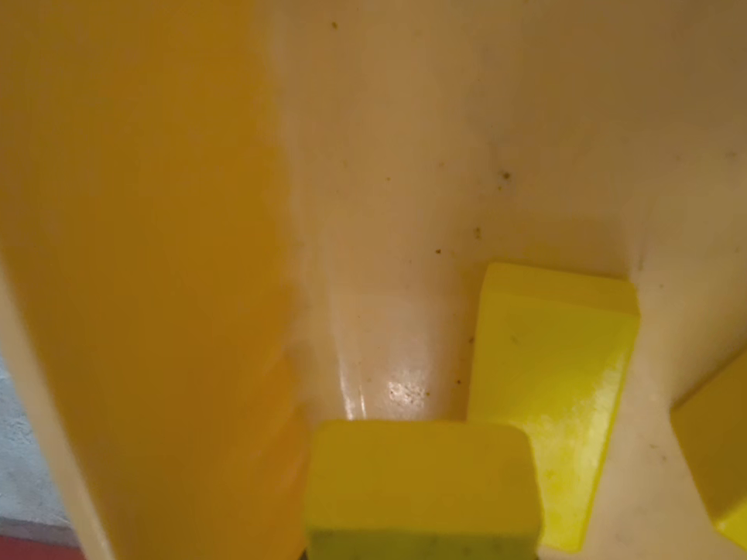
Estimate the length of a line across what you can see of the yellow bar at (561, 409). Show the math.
Real size ≈ 3.0 cm
Endpoints: (469, 394), (614, 419)
Apparent size = √((614 − 469)² + (419 − 394)²) = 147 px
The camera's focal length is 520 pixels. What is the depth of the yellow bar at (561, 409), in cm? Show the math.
Depth = focal length × real size ÷ apparent size = 520 × 3.0 ÷ 147 = 10.6 cm
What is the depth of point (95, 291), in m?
0.080
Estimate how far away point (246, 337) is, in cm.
11.5
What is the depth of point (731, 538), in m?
0.097
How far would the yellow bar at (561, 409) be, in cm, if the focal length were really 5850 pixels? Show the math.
Depth = focal length × real size ÷ apparent size = 5850 × 3.0 ÷ 147 = 119.4 cm
